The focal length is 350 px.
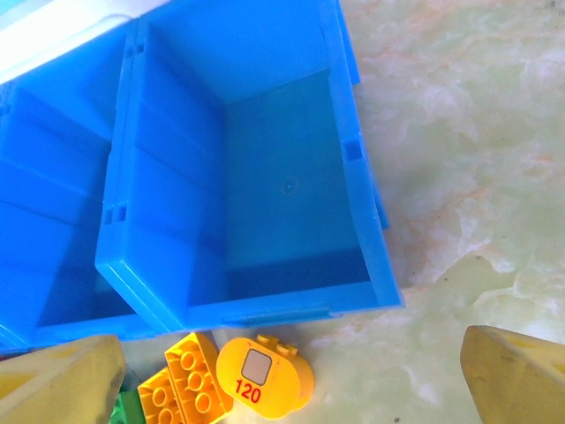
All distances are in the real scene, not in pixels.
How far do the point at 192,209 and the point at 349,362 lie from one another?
0.159m

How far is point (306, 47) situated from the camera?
0.976 ft

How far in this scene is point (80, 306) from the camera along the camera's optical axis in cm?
32.6

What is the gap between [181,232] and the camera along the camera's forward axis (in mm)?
248

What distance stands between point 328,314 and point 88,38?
0.975ft

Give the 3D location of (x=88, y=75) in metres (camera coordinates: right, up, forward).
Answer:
(-0.179, 0.125, 0.310)

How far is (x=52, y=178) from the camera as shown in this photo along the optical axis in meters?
0.327

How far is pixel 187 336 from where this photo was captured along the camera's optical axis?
0.866 ft

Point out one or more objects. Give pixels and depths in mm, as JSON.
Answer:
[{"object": "tray", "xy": [287, 181], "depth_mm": 299}]

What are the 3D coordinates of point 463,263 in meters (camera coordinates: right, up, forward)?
(0.119, -0.034, 0.229)

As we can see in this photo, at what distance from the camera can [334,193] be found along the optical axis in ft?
0.914

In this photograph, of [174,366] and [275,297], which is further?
[174,366]

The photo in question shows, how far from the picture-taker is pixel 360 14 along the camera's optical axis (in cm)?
33.1

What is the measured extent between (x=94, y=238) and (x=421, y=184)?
32.1 cm

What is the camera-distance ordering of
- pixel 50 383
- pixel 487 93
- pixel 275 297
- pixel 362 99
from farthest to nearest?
pixel 362 99, pixel 487 93, pixel 275 297, pixel 50 383

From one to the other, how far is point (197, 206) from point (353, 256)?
12.7cm

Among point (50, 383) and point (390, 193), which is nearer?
point (50, 383)

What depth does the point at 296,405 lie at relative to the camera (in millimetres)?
219
